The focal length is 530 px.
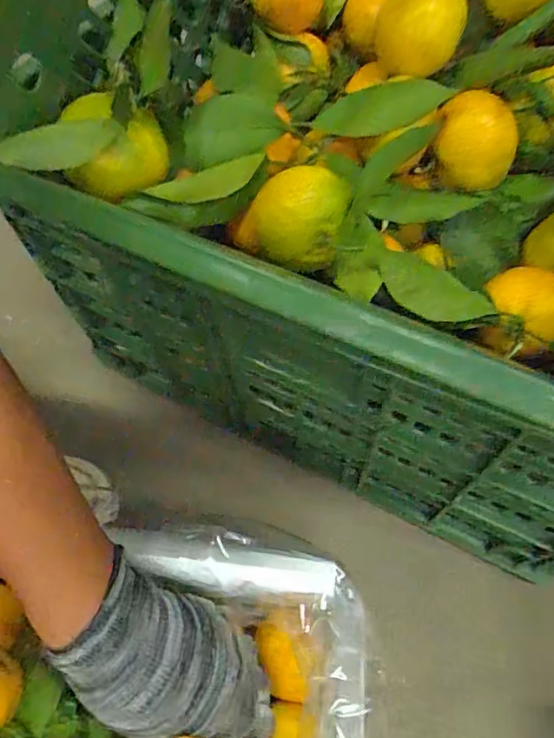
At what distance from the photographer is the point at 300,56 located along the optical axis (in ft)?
1.225

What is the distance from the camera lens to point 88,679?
0.251 meters

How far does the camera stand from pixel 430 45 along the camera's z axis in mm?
355

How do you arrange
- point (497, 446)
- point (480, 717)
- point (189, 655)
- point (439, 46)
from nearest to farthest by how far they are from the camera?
point (189, 655) → point (497, 446) → point (439, 46) → point (480, 717)

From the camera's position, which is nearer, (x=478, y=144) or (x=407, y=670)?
(x=478, y=144)

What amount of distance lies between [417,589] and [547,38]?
0.425m

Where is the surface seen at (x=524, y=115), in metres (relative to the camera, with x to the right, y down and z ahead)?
(0.157, -0.160, 0.334)

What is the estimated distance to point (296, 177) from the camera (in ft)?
0.988

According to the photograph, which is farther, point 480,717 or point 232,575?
point 480,717

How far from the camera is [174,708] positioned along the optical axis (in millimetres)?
267

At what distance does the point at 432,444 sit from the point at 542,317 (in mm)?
105

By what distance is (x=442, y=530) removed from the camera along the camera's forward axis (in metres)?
0.475

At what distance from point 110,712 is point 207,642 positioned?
0.184 ft

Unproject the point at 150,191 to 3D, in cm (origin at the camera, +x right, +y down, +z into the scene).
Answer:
(-7.1, -9.9, 29.4)

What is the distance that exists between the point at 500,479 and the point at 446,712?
214 mm

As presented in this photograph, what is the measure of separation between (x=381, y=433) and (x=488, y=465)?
0.074 meters

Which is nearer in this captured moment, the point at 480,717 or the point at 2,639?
the point at 2,639

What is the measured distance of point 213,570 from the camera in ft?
1.009

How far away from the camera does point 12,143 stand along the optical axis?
0.871 ft

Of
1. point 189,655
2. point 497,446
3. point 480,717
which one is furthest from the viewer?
point 480,717

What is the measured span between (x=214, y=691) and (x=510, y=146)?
35.9 centimetres

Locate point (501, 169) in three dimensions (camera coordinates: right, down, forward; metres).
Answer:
(0.142, -0.126, 0.333)

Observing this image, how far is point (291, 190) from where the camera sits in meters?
0.298
